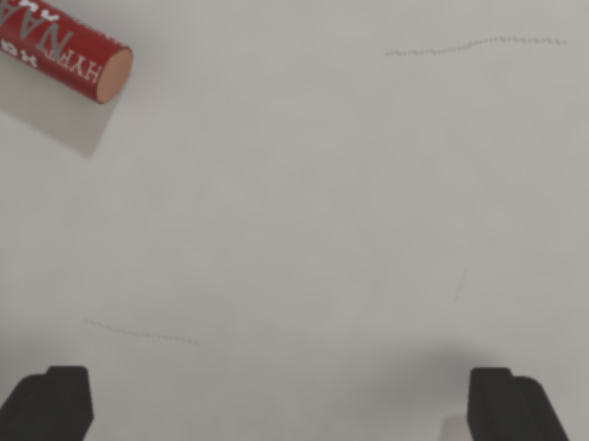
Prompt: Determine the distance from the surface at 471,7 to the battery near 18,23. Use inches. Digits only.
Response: 3.8

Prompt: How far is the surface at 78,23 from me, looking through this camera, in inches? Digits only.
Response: 5.8

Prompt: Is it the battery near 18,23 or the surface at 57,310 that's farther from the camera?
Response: surface at 57,310

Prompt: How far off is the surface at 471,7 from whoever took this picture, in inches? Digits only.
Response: 5.6

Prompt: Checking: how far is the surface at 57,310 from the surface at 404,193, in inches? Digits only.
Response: 3.4

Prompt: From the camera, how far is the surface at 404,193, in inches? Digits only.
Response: 5.9

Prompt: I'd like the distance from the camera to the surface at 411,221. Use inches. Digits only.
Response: 5.9

